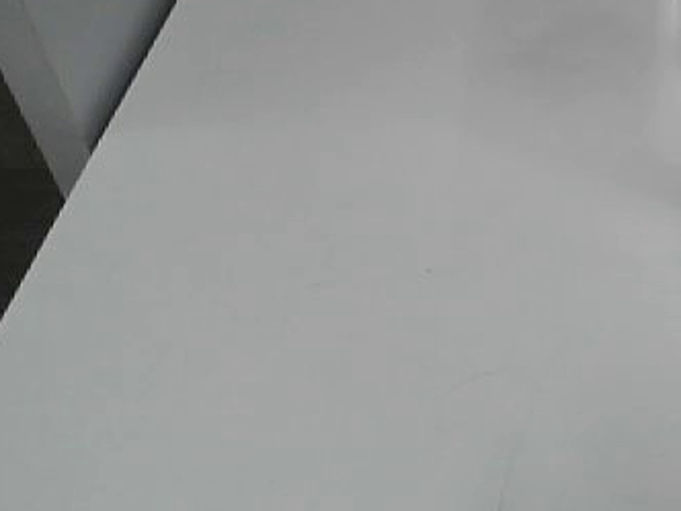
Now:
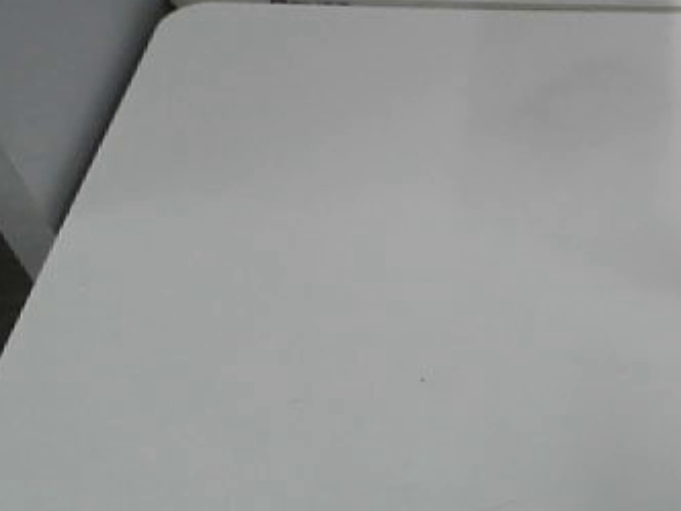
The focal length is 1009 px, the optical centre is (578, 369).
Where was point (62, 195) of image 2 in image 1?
[97, 120]
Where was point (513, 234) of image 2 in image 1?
[513, 156]
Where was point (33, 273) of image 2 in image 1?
[66, 191]
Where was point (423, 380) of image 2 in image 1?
[429, 272]
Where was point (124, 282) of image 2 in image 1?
[153, 190]
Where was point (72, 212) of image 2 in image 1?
[106, 133]
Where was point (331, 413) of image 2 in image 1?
[344, 297]
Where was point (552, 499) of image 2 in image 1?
[546, 368]
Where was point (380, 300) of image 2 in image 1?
[389, 208]
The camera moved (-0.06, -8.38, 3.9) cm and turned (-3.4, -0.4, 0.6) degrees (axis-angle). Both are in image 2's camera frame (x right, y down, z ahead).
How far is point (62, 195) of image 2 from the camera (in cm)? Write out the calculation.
Match in image 1: (97, 120)
Lens distortion: small
Without the rotation = (97, 120) rotated by (3.4, 0.4, -0.6) degrees = (95, 62)
Disparity in y = 62 - 195 = -133 px
Pixels from centre = 62 - 369 = -307 px
Depth = (focal length × move down - pixels from centre × move ahead) / disparity = (1009 × (-8.38) - (-307) × 3.9) / (-133) = (-8455.42 - (-1197.3)) / (-133) = -7258.12 / (-133) = 54.6 cm
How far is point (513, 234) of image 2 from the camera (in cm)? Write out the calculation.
Match in image 1: (513, 156)
Lens distortion: small
Without the rotation = (513, 156) rotated by (3.4, 0.4, -0.6) degrees = (517, 93)
Disparity in y = 93 - 234 = -141 px
Pixels from centre = 93 - 369 = -276 px
Depth = (focal length × move down - pixels from centre × move ahead) / disparity = (1009 × (-8.38) - (-276) × 3.9) / (-141) = (-8455.42 - (-1076.4)) / (-141) = -7379.02 / (-141) = 52.3 cm
